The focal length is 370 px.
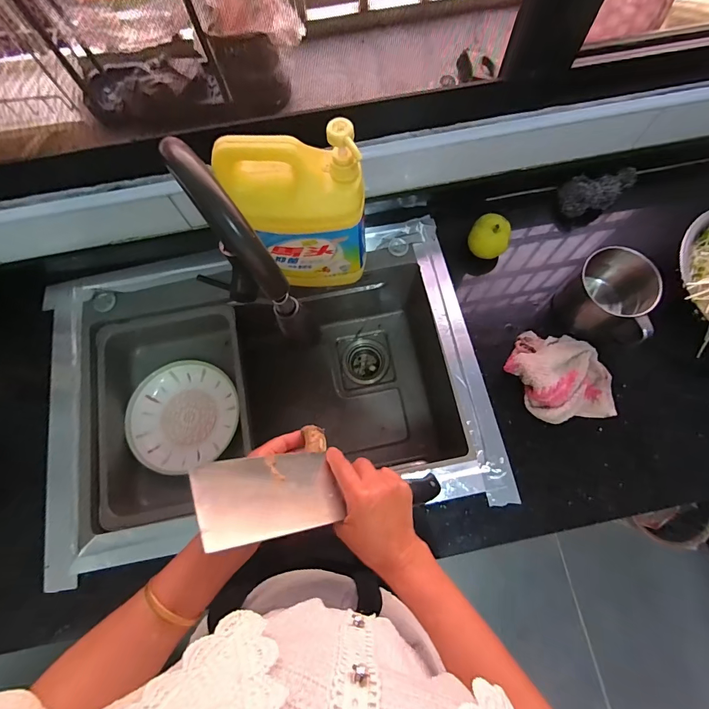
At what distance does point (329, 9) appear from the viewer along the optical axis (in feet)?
2.107

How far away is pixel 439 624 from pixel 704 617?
148.2 cm

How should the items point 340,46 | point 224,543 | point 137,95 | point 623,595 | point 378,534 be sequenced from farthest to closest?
point 623,595, point 340,46, point 137,95, point 378,534, point 224,543

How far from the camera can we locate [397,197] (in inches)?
27.42

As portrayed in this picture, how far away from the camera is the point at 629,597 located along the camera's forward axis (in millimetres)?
1198

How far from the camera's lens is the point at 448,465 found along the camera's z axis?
1.922 feet

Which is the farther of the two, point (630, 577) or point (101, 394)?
point (630, 577)

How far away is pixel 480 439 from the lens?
0.590 meters

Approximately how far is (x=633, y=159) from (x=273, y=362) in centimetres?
82.1

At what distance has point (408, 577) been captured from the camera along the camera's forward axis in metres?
0.346

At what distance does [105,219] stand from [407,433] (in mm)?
674

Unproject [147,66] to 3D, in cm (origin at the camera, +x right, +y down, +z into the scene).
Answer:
(-31.8, -44.6, 59.4)

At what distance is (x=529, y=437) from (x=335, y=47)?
71.5cm

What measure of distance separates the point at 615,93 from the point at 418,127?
12.14 inches

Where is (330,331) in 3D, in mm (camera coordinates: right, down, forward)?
(-53, -52, 862)

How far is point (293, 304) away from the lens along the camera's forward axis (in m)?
0.442

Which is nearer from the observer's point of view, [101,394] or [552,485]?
[552,485]

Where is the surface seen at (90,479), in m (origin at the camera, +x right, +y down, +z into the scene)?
(-0.419, 0.200, 0.601)

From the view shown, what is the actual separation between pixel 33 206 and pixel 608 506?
980mm

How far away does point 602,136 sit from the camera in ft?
2.098

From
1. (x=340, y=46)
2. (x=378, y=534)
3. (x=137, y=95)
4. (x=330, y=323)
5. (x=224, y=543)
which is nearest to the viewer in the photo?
(x=224, y=543)

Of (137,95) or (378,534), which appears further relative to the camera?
(137,95)

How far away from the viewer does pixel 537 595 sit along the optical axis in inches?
46.43
